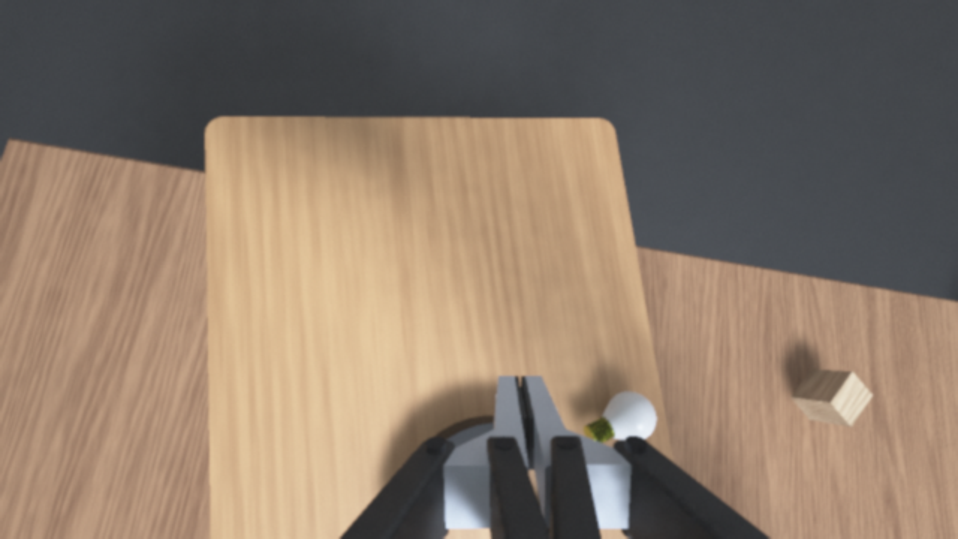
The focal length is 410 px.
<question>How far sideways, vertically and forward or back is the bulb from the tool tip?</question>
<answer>right: 0.073 m, down: 0.069 m and forward: 0.110 m</answer>
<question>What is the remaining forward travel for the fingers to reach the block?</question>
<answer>about 0.144 m</answer>
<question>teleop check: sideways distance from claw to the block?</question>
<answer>right: 0.227 m</answer>
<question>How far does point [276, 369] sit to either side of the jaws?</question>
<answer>left: 0.132 m</answer>
